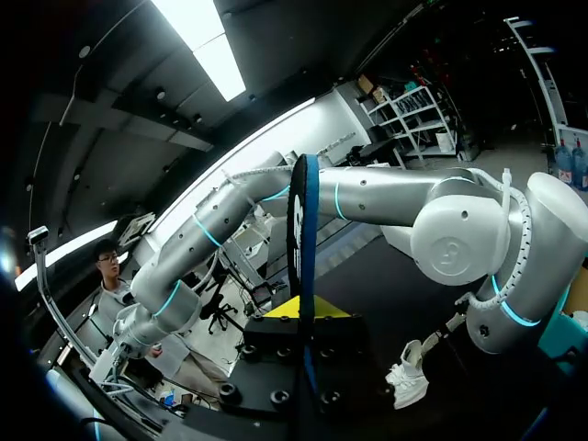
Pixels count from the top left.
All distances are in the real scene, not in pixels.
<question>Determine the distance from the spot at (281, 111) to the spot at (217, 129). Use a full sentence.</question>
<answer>The real-world distance between the spot at (281, 111) and the spot at (217, 129) is approximately 1.70 metres.</answer>
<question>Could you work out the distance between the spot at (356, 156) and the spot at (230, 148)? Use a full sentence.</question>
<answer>The actual distance between the spot at (356, 156) and the spot at (230, 148) is close to 2.99 metres.</answer>
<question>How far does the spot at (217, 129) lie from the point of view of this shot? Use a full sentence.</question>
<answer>Along the camera's viewing axis, the spot at (217, 129) is 4.09 metres out.</answer>
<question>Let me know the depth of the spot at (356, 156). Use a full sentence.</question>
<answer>Looking through the camera, the spot at (356, 156) is about 3.69 metres away.</answer>
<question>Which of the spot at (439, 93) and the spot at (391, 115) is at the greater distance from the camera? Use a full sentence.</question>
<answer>Of the spot at (439, 93) and the spot at (391, 115), the one farther from the camera is the spot at (391, 115).</answer>
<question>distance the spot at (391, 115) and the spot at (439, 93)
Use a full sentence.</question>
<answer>As the crow flies, the spot at (391, 115) to the spot at (439, 93) is 2.19 metres.</answer>
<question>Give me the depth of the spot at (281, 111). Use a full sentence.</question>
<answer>The spot at (281, 111) appears at a camera distance of 4.20 metres.</answer>
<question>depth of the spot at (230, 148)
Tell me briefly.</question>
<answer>The spot at (230, 148) sits 4.22 metres from the camera.</answer>
